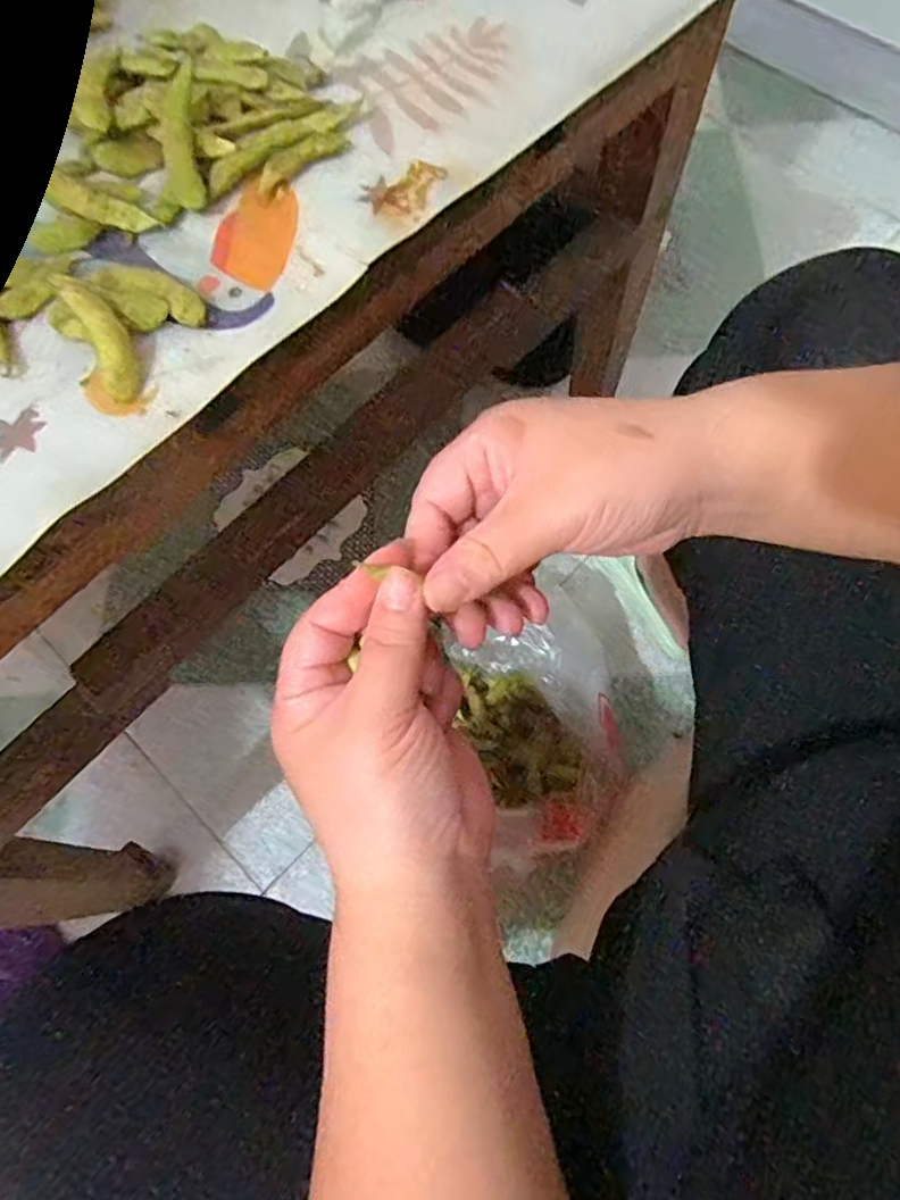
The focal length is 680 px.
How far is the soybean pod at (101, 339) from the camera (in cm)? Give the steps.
Edge pixels: (71, 277), (135, 404)
Physical size ≈ 5.5 cm
Size in the image = √((135 - 71)² + (404 - 277)²) = 142 px
Depth = focal length × physical size / size in the image = 680 × 5.5 / 142 = 26.3 cm
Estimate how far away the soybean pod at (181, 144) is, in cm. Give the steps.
Edge pixels: (187, 57), (189, 211)
Physical size ≈ 6.5 cm
Size in the image = √((189 - 187)² + (211 - 57)²) = 154 px
Depth = focal length × physical size / size in the image = 680 × 6.5 / 154 = 28.7 cm
